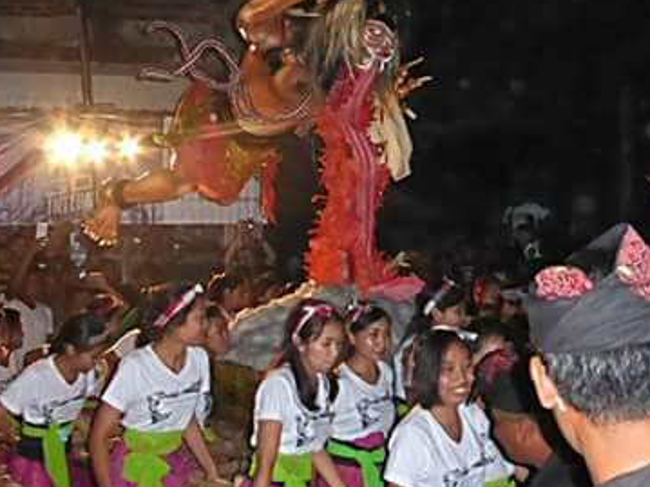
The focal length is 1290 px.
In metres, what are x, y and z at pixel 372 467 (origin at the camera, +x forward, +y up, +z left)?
(6.73, -1.16, -0.24)

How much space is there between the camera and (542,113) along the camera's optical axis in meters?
17.7

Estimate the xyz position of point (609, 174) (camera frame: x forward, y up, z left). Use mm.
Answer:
(18431, 982, -4050)

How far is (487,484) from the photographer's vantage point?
5377 millimetres

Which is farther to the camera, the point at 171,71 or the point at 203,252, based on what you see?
the point at 203,252

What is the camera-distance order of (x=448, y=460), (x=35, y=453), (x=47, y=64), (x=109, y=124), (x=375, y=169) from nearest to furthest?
(x=448, y=460) < (x=35, y=453) < (x=375, y=169) < (x=109, y=124) < (x=47, y=64)

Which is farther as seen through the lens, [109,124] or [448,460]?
[109,124]

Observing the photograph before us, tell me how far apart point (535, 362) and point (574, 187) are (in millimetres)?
16524

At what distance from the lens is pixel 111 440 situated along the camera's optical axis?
6313 mm

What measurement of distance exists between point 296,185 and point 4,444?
8.41m

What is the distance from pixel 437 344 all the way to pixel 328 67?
5626mm

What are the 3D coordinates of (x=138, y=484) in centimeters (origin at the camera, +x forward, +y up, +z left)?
(624, -115, 90)

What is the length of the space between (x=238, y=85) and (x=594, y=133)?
8.25 m

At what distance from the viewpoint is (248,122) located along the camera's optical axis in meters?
10.6

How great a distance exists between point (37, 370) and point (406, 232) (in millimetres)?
13789

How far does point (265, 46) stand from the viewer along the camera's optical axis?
10657 mm

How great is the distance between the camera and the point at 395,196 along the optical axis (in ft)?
67.9

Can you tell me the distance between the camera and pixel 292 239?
1562cm

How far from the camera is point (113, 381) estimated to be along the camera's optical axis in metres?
6.07

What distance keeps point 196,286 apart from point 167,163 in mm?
7464

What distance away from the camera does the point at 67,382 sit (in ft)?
22.5

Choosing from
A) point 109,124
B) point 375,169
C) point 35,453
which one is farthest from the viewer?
point 109,124

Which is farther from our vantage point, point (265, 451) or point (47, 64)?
point (47, 64)
